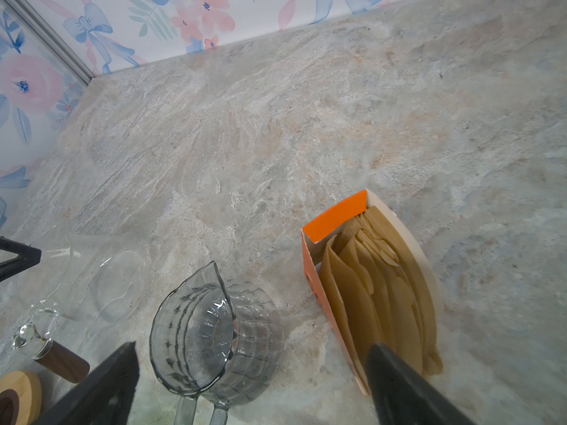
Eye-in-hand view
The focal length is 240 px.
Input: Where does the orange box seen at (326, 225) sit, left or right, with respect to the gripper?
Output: Right, judging by the image.
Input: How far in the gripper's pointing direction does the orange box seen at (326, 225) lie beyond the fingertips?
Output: Approximately 88 millimetres.
